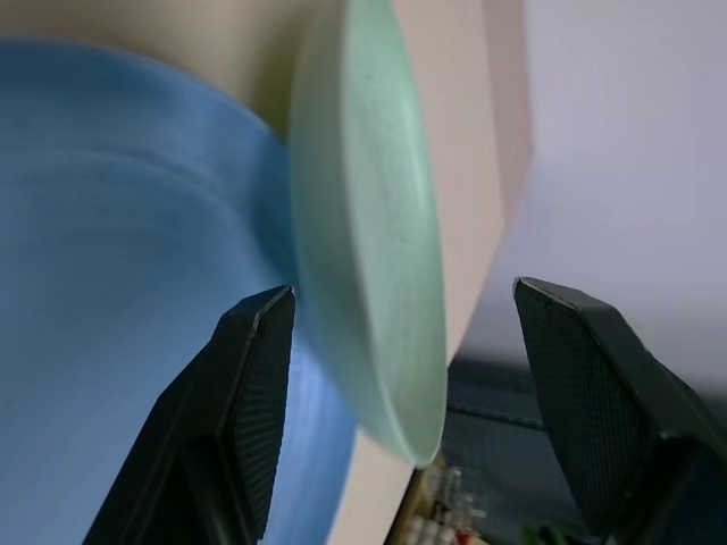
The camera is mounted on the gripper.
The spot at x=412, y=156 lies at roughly 24.9 centimeters from the camera.
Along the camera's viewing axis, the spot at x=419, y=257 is 26.1 centimeters out.
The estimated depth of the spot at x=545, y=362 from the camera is 8.9 centimeters.
